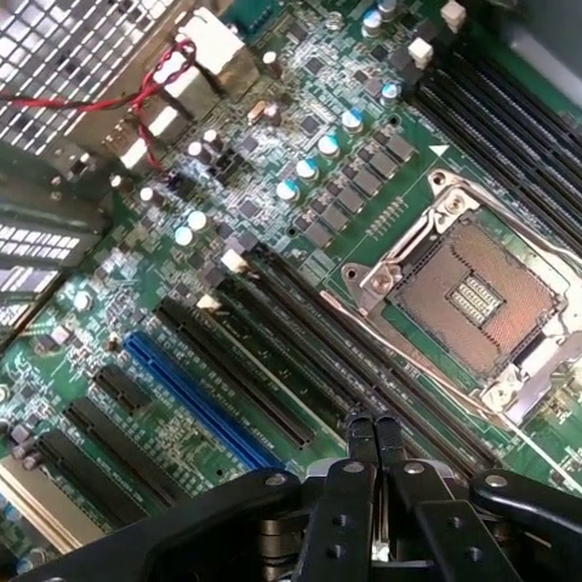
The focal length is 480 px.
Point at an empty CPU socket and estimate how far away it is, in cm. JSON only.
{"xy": [472, 297], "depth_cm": 20.8}
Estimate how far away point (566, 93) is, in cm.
20.5
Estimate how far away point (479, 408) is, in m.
0.201
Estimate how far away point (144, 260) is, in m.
0.218
